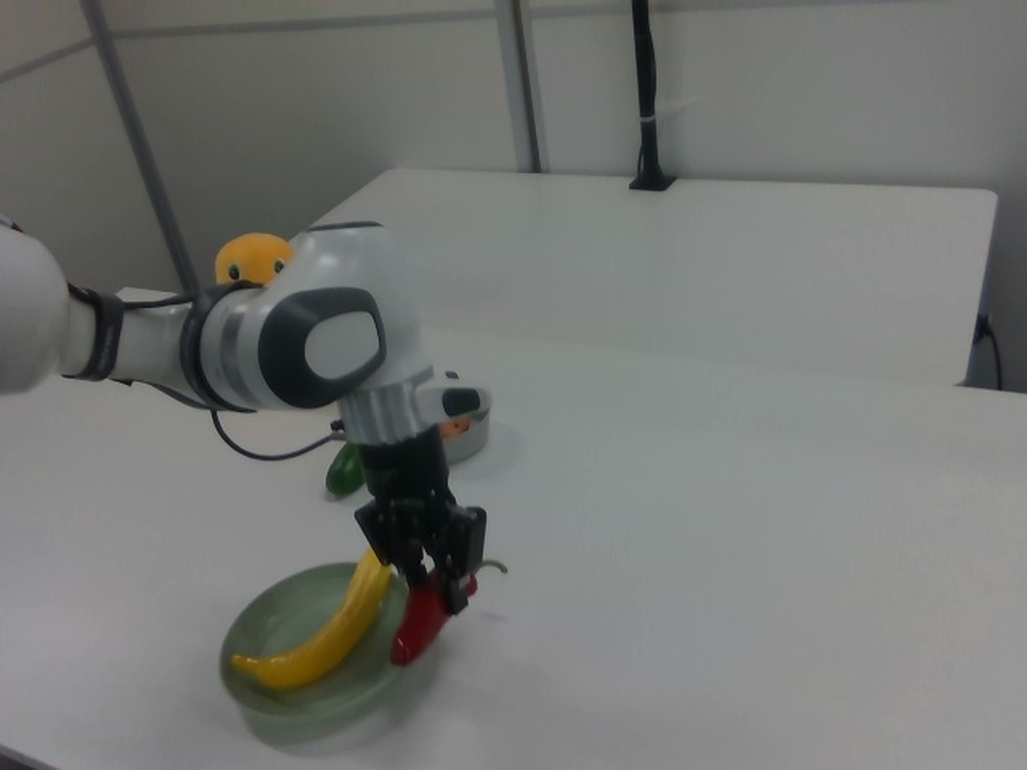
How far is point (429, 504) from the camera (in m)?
0.842
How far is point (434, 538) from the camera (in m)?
0.851
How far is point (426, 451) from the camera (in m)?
0.826
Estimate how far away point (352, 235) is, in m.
0.763
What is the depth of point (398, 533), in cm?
86.8
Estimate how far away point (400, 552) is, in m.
0.877
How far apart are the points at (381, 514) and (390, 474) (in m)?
0.077
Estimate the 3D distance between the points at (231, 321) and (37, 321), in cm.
17.9
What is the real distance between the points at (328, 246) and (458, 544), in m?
0.276
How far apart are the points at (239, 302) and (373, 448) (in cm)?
17.5
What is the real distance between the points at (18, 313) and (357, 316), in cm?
25.0
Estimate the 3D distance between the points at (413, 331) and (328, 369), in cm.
10.9
